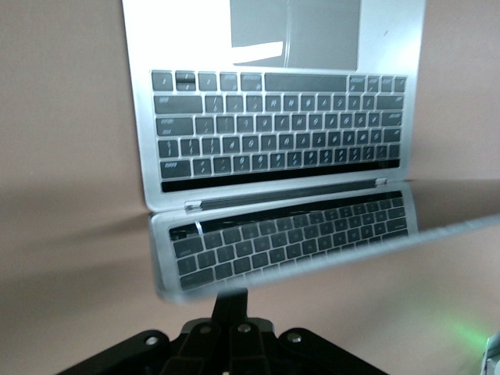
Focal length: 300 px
For the keyboard seen at <228, 125>, the width is 9.8cm.
The keyboard seen at <228, 125> sits 27.0cm from the camera.
From the look of it, the laptop seen at <273, 103> is 28.0cm from the camera.
The real-world distance between the laptop seen at <273, 103> and the keyboard seen at <228, 125> is approximately 4.8cm.
